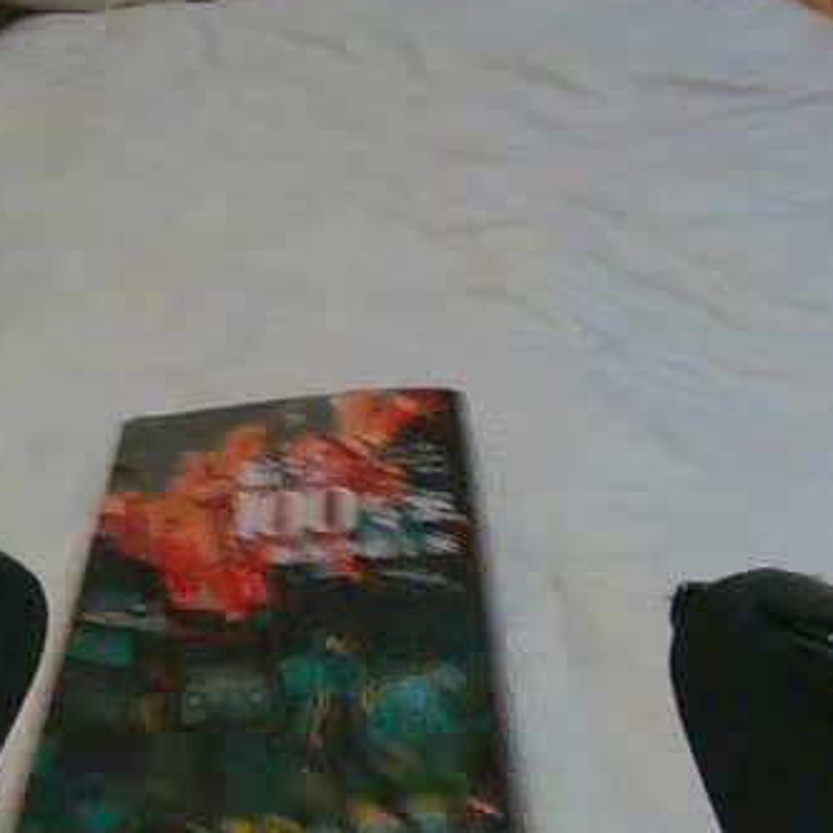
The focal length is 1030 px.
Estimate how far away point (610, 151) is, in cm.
62.0
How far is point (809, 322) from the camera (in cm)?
45.3
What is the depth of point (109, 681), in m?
0.328
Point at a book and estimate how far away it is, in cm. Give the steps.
Position in the image: (279, 683)
Opposite edges: (67, 630), (486, 612)
Size in pixels = √((486 − 67)² + (630 − 612)²) = 419 px
Actual size ≈ 13.8 cm
Distance from the camera = focal length × actual size ÷ size in pixels = 1030 × 13.8 ÷ 419 = 33.9 cm
